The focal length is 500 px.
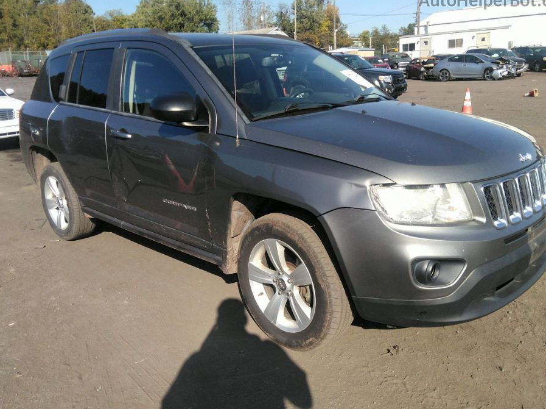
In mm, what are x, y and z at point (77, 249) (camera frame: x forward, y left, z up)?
(5063, 1973, -455)

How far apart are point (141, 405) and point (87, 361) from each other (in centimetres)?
63

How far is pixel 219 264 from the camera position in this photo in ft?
11.3

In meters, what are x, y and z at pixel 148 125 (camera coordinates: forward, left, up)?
(3.68, 0.92, 0.59)

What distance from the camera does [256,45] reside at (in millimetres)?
3968

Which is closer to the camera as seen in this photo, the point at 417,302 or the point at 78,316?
the point at 417,302

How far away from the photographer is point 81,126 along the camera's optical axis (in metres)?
4.35

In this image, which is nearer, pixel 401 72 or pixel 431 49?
pixel 401 72

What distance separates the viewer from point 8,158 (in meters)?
10.2

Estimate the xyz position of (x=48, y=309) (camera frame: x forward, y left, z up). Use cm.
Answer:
(387, 173, -81)

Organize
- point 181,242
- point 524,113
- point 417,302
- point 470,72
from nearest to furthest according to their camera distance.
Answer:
1. point 417,302
2. point 181,242
3. point 524,113
4. point 470,72

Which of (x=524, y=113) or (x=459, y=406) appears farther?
(x=524, y=113)

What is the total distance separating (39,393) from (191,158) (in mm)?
1666

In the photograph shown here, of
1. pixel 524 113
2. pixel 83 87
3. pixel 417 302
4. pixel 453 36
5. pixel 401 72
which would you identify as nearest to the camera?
pixel 417 302

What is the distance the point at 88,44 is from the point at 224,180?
2322 mm

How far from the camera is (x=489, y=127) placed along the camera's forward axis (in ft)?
10.7

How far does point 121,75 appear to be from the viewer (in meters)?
4.01

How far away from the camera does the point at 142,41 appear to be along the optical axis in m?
3.85

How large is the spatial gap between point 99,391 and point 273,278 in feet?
3.93

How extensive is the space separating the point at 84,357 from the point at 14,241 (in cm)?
268

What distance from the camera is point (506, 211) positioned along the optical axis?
8.78 feet

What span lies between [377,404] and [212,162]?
1739 millimetres

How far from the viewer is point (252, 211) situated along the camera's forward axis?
10.9ft
